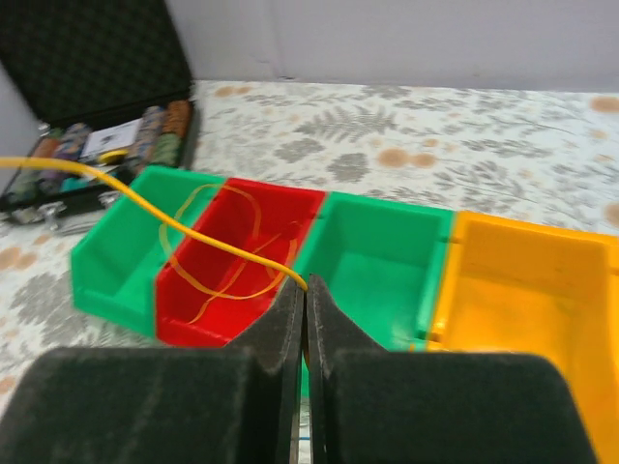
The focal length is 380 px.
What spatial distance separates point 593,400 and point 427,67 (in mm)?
512

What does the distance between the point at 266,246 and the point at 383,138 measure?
23.5cm

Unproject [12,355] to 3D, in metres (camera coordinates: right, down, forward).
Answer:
(-0.334, 0.134, 0.421)

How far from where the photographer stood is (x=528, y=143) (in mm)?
478

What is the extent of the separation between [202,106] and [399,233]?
50.2 cm

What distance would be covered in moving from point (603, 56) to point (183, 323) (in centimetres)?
62.2

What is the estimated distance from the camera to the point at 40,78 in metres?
0.638

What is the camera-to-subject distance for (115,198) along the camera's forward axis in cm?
52.2

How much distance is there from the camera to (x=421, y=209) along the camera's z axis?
33.9 centimetres

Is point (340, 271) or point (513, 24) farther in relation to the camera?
point (513, 24)

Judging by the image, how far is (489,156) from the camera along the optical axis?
0.478 m

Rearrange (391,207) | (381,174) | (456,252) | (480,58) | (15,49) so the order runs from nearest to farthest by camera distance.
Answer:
(456,252), (391,207), (381,174), (480,58), (15,49)

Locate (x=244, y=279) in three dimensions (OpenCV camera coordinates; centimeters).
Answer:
(-7.3, 4.8, 42.2)

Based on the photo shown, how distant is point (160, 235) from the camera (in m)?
0.483

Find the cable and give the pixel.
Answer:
(174, 224)

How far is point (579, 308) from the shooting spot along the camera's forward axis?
31.4 cm

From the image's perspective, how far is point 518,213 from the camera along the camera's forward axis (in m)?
0.412
